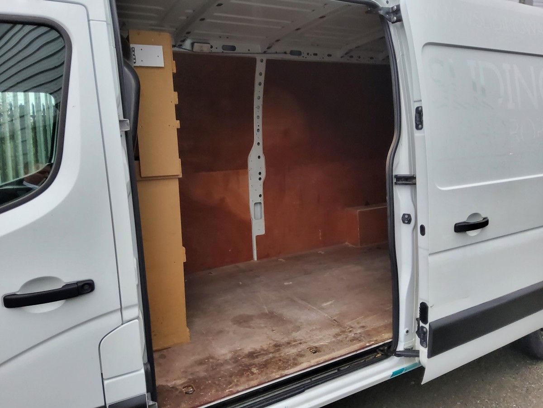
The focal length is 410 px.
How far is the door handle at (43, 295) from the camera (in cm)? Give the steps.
Edges: (3, 303), (94, 286)
Real size ~ 27.5 cm
Apparent size = sqrt((94 - 3)**2 + (303 - 286)**2) = 93 px
Distance from the camera = focal length * real size / apparent size = 410 * 27.5 / 93 = 121.2 cm
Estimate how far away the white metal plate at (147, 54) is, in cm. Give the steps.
Edges: (132, 55), (163, 56)
Real size ~ 15.0 cm
Apparent size = sqrt((163 - 132)**2 + (56 - 55)**2) = 31 px
Distance from the camera = focal length * real size / apparent size = 410 * 15.0 / 31 = 198.4 cm
